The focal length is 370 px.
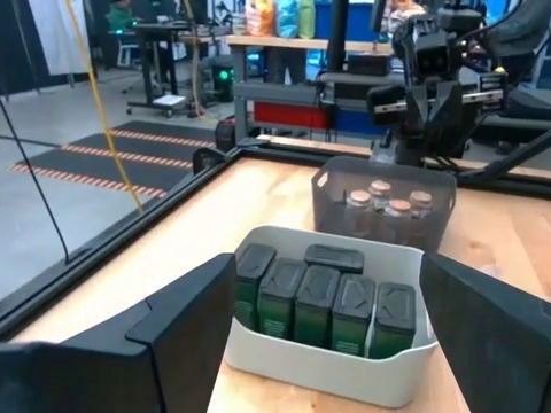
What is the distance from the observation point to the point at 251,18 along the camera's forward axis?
2282 mm

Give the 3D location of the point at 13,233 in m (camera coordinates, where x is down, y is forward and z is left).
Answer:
(0.162, 2.272, 1.565)

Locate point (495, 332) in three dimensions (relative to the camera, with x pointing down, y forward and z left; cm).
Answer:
(2.5, 7.0, -4.3)

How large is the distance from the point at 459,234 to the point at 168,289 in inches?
24.21

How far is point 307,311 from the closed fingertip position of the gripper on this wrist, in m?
0.226

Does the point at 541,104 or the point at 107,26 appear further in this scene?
the point at 107,26

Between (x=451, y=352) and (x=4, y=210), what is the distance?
304.9cm

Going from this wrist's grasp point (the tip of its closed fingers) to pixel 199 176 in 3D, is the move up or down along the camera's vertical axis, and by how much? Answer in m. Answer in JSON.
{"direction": "up", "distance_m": 0.082}

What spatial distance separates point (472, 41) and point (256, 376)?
1.706 feet

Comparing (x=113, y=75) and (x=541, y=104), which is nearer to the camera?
(x=541, y=104)

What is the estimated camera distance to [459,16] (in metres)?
0.506

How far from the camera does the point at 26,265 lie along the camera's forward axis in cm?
199.5

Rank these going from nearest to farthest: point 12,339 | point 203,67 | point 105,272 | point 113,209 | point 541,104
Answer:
point 12,339, point 105,272, point 541,104, point 113,209, point 203,67

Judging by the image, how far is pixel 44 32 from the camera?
4264 millimetres

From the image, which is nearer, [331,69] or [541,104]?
[541,104]

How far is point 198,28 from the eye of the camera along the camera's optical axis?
4.103m

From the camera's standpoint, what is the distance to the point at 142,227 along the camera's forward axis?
1.949 feet

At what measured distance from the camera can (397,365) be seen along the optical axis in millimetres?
293

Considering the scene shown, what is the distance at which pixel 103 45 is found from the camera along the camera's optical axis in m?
4.532

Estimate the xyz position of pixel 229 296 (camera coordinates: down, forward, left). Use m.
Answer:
(0.023, 0.097, 0.012)

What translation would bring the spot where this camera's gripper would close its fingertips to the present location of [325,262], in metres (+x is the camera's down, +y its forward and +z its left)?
(0.036, 0.265, -0.036)

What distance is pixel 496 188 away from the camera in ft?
2.507

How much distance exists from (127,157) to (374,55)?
2569mm

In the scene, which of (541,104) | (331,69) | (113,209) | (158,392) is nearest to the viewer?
(158,392)

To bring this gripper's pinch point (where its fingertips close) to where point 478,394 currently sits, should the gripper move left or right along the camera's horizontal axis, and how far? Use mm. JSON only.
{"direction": "right", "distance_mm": 28}

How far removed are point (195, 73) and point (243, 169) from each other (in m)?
3.803

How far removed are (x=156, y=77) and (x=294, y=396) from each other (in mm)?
4653
